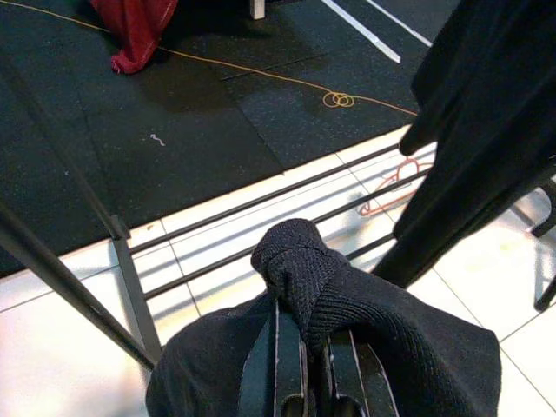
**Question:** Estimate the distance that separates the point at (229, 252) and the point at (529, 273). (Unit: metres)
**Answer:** 0.781m

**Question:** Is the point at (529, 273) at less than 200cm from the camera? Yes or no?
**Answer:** Yes

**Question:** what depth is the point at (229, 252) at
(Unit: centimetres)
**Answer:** 88.5cm

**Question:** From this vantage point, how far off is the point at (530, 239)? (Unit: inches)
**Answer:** 38.2in

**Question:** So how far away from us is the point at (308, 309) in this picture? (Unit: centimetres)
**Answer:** 7.9cm

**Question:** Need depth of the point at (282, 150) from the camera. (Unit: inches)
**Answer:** 42.0in

